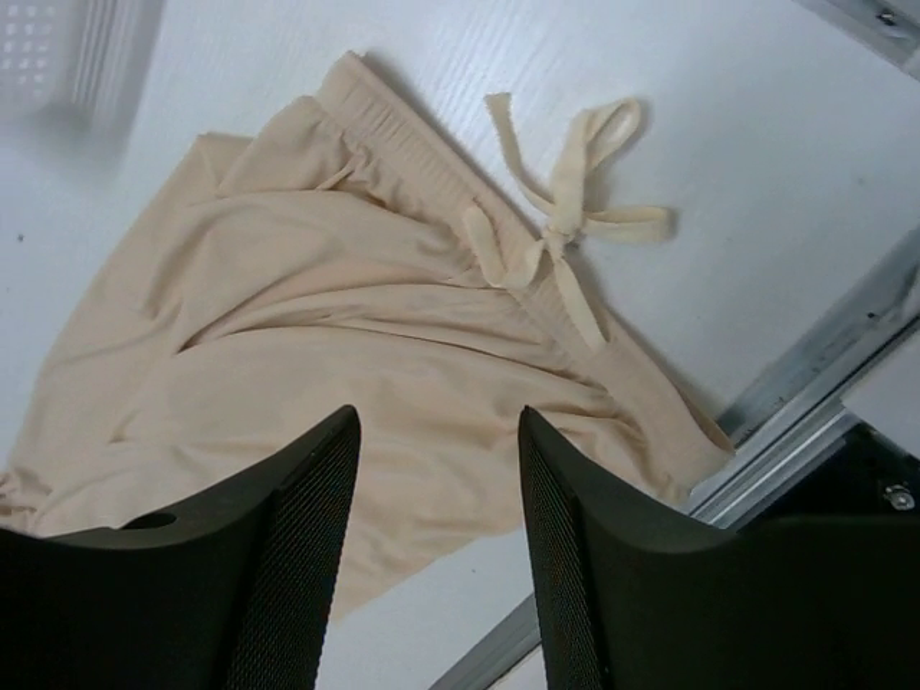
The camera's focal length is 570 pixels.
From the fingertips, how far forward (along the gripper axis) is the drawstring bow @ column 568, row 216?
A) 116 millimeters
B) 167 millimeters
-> B
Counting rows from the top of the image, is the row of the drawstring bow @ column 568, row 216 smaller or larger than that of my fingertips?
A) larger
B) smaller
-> B
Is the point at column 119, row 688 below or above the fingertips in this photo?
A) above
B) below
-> B
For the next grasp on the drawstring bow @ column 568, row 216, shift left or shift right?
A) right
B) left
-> A
